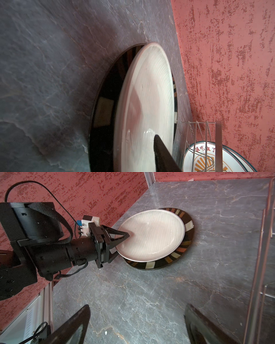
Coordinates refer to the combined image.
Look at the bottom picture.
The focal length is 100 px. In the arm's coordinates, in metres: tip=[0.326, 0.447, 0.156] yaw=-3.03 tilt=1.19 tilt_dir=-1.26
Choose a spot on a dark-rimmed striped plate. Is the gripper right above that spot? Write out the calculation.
Dark-rimmed striped plate: at (175, 256)
Where the gripper would land: (165, 324)
Offset right in the picture ≈ 0.055 m
Offset up in the picture ≈ 0.122 m
Picture right, in the arm's axes = (cos(yaw), sin(yaw)) = (cos(-3.03), sin(-3.03)) = (-0.994, -0.111)
Picture up, in the arm's axes = (-sin(yaw), cos(yaw)) = (0.111, -0.994)
Move = offset right × picture right + offset up × picture up = 0.055 × (-0.994, -0.111) + 0.122 × (0.111, -0.994) = (-0.041, -0.127) m
Target = tip + move = (0.326, 0.447) + (-0.041, -0.127) = (0.285, 0.320) m
Distance to move = √((-0.041)² + (-0.127)²) = 0.133 m
Lined up (within 0.02 m)? 0.133 ≥ 0.02, so no
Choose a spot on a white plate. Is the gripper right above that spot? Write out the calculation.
White plate: at (152, 234)
Where the gripper would land: (165, 324)
Offset right in the picture ≈ 0.008 m, ignoring height (the point only appears left of the landing spot because of the viewpoint)
Offset up in the picture ≈ 0.219 m
Picture right, in the arm's axes = (cos(yaw), sin(yaw)) = (cos(-3.03), sin(-3.03)) = (-0.994, -0.111)
Picture up, in the arm's axes = (-sin(yaw), cos(yaw)) = (0.111, -0.994)
Move = offset right × picture right + offset up × picture up = 0.008 × (-0.994, -0.111) + 0.219 × (0.111, -0.994) = (0.016, -0.219) m
Target = tip + move = (0.326, 0.447) + (0.016, -0.219) = (0.342, 0.228) m
Distance to move = √(0.016² + (-0.219)²) = 0.220 m
Lined up (within 0.02 m)? 0.220 ≥ 0.02, so no
